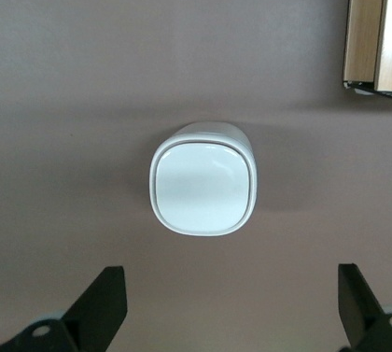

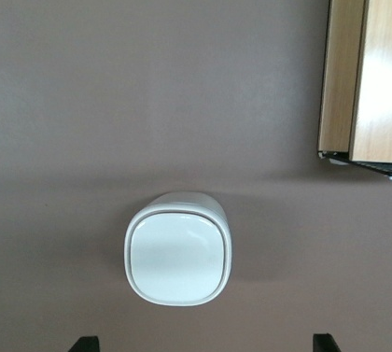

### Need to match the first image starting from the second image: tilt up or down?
down

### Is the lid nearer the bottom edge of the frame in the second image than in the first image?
yes

